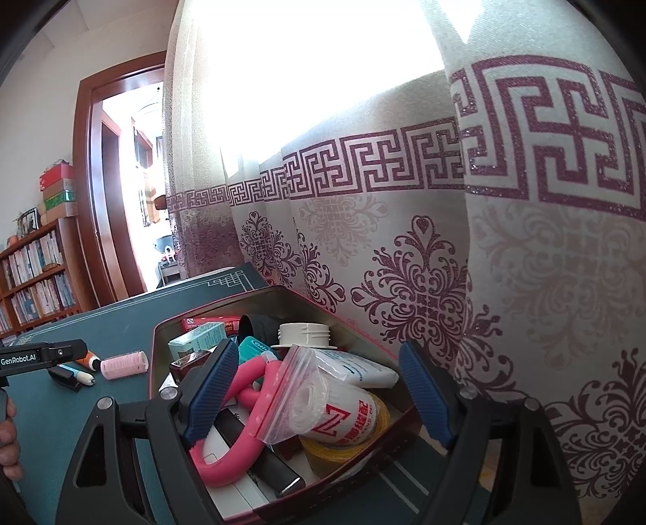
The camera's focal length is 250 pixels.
- I'd like to know which is nearer the camera: the surface at (324, 474) or the surface at (422, 444).
- the surface at (324, 474)
- Is the surface at (252, 148) in front of the surface at (288, 213), as seen from the camera?
- no
- closest to cam between the surface at (423, 405) and the surface at (238, 445)?
- the surface at (423, 405)
- The surface at (238, 445) is how far from the surface at (423, 405)? Round it.
- 4 inches
- What's the camera's distance to the surface at (339, 106)? Round it.
- 7 inches
- Distance from the surface at (339, 106) to the surface at (288, 213)? Round it.
- 8 inches
